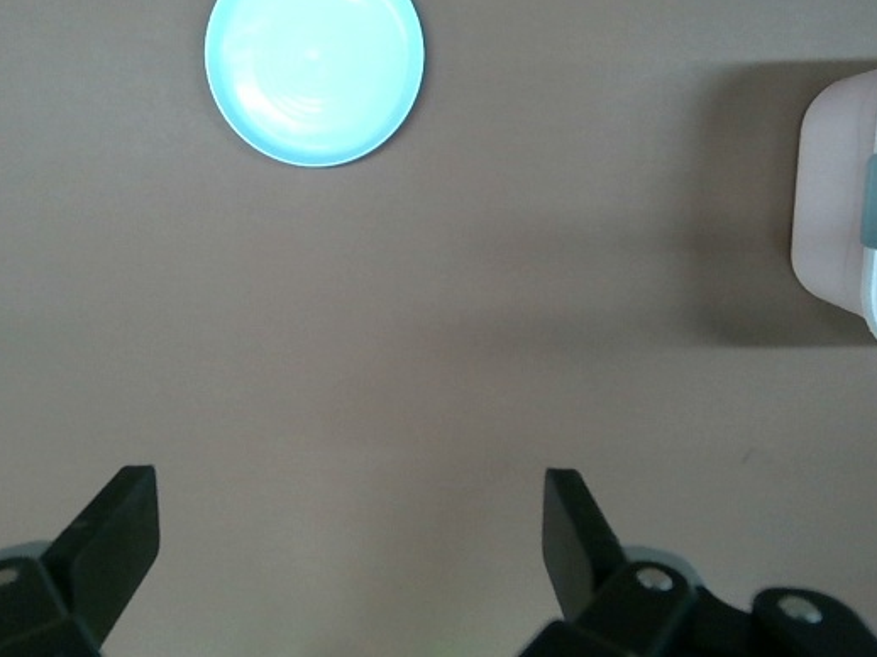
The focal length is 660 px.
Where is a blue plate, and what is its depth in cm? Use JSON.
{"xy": [312, 34], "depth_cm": 56.5}
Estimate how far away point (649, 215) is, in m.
0.590
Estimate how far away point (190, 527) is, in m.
0.635
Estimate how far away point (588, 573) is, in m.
0.116
